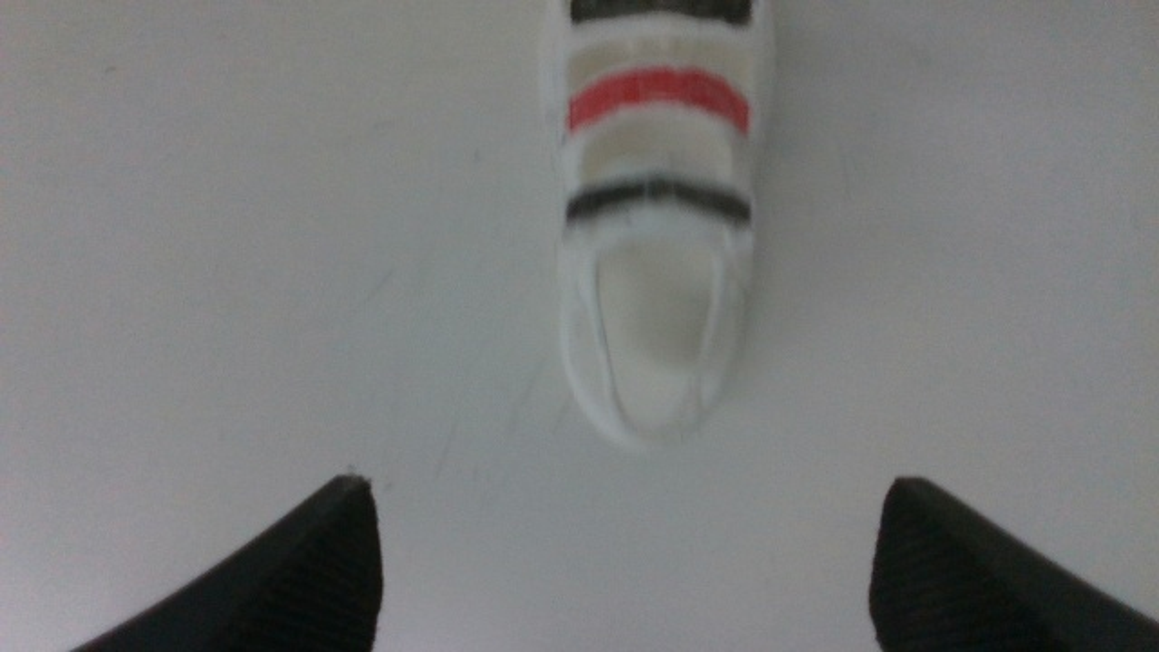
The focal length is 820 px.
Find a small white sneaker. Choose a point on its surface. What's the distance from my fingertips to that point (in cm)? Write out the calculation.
Where the fingertips would meet: pixel (618, 551), depth ≈ 11.9 cm
Small white sneaker: pixel (656, 218), depth ≈ 18.9 cm
Ahead = object depth - fingertip depth = 18.9 - 11.9 = 7.0 cm
Right of the fingertips ≈ 1.3 cm
Down from the fingertips ≈ -5.8 cm
Total distance = √(ahead² + right² + down²) = √(7.0² + 1.3² + (-5.8)²) = 9.2 cm
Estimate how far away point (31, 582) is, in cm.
23.9
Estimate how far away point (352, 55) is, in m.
0.21
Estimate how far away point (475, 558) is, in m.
0.23
